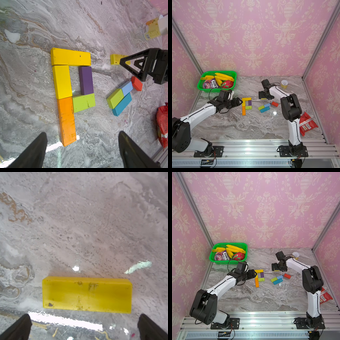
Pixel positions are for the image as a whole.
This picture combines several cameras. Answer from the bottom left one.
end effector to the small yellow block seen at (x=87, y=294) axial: 22 mm
